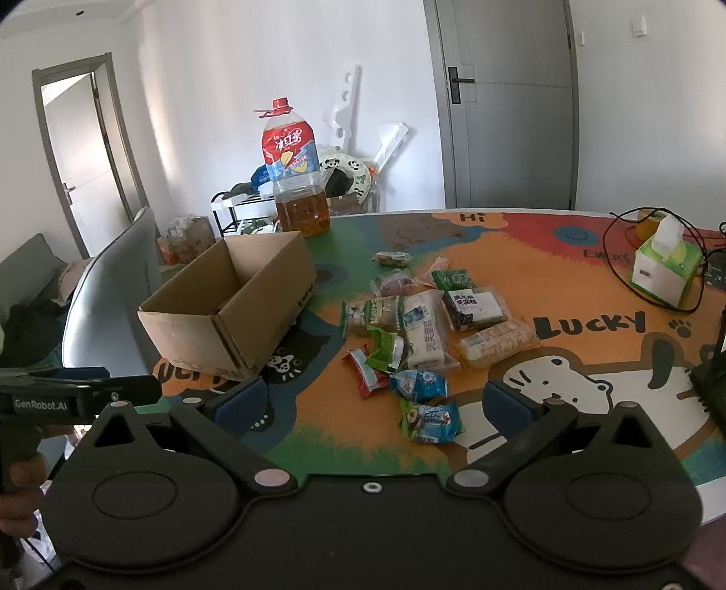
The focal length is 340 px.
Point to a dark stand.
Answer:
[713, 377]

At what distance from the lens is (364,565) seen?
0.122ft

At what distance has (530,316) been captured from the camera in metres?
0.395

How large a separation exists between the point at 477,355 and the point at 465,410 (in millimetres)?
59

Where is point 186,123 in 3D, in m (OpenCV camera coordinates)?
(-1.425, -1.349, 2.047)

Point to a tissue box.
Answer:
(665, 268)

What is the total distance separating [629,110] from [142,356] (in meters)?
1.865

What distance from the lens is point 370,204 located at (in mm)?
1963

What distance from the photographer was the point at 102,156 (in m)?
2.005

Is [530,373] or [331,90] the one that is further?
[331,90]

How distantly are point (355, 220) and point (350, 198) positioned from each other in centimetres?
120.5

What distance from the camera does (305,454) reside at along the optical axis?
288 mm

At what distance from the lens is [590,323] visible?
1.196ft

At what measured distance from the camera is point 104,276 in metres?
0.446

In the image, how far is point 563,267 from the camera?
473 mm

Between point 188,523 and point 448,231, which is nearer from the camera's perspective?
point 188,523

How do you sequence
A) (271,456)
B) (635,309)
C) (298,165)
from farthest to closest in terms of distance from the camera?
1. (298,165)
2. (635,309)
3. (271,456)

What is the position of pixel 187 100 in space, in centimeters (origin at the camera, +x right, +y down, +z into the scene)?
(-138.6, -149.6, 192.6)

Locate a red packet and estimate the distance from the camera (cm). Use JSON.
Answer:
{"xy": [365, 372], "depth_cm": 34.1}

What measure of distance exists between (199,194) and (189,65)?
1074 millimetres
